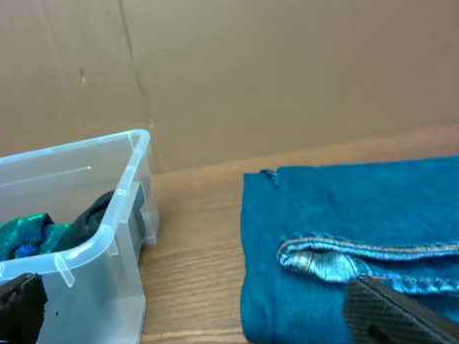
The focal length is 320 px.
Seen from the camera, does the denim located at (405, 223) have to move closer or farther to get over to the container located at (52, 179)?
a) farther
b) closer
a
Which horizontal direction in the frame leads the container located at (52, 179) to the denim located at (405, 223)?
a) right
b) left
a
